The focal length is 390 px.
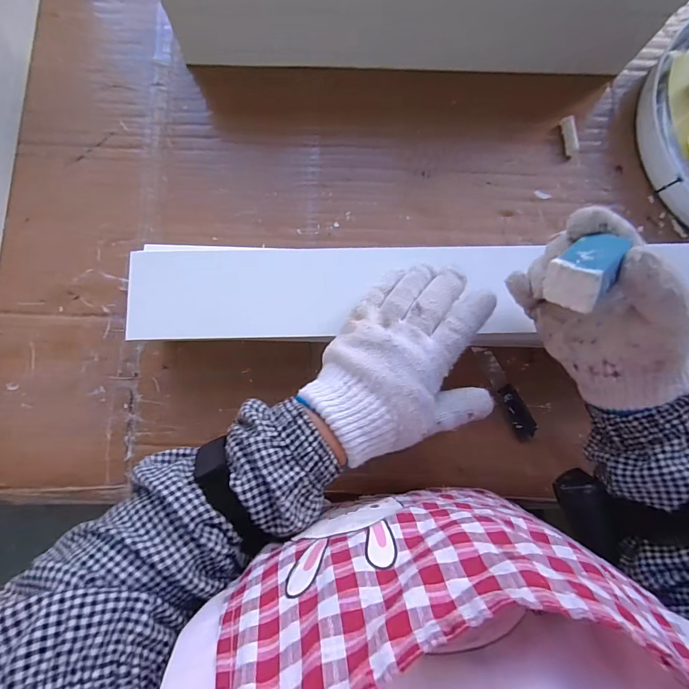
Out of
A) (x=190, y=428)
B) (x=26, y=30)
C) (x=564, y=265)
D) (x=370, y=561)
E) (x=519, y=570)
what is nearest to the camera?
(x=519, y=570)

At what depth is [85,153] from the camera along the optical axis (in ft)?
1.470

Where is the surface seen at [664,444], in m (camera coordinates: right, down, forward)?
(0.222, 0.070, 0.274)

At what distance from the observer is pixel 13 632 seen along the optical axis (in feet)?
0.629

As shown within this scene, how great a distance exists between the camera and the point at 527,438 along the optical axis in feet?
1.354

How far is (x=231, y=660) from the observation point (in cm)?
17.4

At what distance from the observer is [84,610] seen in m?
0.198

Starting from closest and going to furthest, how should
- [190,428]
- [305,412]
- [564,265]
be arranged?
[564,265]
[305,412]
[190,428]

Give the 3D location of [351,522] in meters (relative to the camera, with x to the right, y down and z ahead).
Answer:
(0.005, 0.110, 0.245)

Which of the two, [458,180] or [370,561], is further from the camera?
[458,180]

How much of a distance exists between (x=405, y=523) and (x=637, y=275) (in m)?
0.199

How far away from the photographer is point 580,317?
0.962 feet

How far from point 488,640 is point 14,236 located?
557mm

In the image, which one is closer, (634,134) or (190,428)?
(190,428)

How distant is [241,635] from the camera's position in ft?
0.602

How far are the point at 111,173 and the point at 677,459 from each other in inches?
23.12

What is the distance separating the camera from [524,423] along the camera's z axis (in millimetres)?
412

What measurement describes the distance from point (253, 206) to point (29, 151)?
0.259m

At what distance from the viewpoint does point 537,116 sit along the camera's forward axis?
465mm

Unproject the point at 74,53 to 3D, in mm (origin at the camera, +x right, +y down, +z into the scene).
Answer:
(-313, -338, 459)

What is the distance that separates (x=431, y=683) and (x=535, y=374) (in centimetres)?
32.4

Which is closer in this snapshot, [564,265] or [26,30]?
[564,265]

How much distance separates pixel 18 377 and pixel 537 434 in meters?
0.546
